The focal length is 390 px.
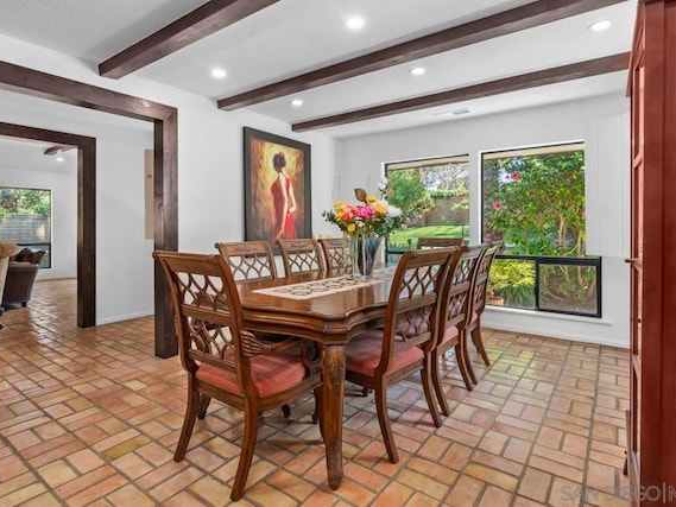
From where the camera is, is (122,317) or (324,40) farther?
(122,317)

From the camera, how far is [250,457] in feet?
5.39

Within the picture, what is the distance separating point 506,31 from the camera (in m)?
2.41

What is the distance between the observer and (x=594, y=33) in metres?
2.64

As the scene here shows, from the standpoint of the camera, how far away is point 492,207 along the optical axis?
15.1 ft

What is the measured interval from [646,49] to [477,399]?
85.9 inches

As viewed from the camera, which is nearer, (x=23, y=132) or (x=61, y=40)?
(x=61, y=40)

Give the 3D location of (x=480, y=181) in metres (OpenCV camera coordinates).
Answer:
(1.68, -0.85, 4.63)

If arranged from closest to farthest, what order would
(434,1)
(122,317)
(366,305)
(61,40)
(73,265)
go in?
1. (366,305)
2. (434,1)
3. (61,40)
4. (122,317)
5. (73,265)

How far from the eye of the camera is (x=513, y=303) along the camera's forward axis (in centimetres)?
449

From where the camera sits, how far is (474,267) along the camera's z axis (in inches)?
103

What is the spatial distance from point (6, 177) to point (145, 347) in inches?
277

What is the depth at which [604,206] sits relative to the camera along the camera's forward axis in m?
2.35

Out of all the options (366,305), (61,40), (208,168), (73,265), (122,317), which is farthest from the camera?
(73,265)

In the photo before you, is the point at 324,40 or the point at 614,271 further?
the point at 614,271

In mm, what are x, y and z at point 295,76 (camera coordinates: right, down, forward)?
(-371, -1535, 3388)

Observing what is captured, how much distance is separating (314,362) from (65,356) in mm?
2808

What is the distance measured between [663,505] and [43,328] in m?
5.48

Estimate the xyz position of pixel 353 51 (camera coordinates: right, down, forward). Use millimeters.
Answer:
(115, -1502, 2912)

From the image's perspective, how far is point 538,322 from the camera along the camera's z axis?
4.23 metres

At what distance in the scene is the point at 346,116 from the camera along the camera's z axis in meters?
4.52

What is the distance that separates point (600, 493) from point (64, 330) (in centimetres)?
497

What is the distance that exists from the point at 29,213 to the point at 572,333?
10.4 meters
